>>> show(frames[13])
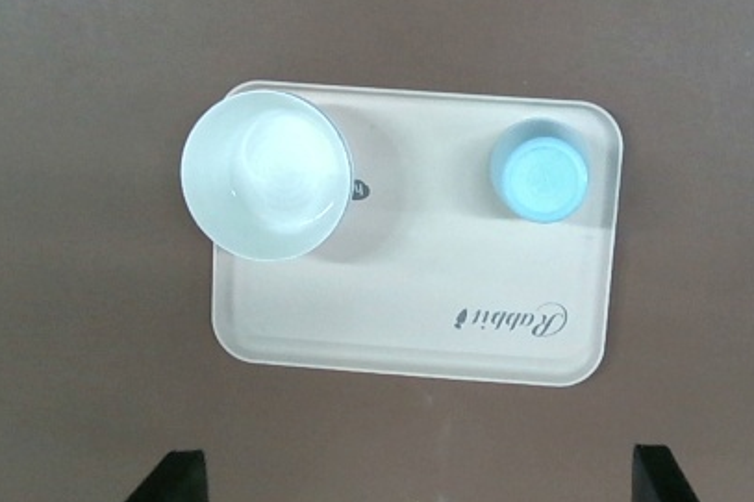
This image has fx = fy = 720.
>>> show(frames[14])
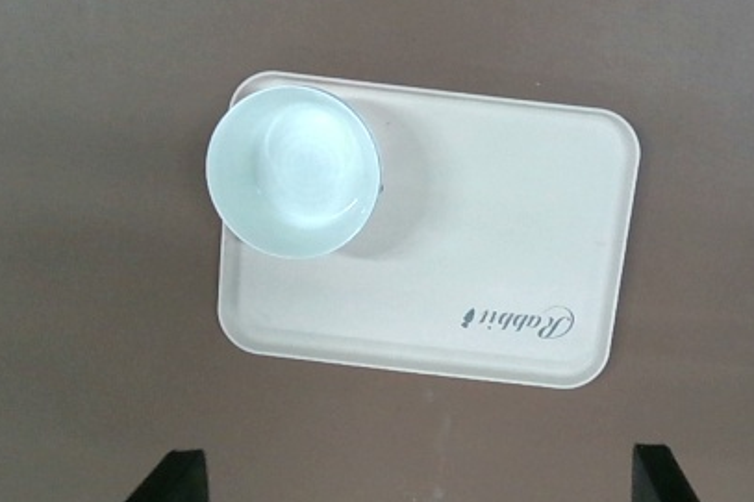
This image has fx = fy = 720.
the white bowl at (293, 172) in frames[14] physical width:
4.6 in.
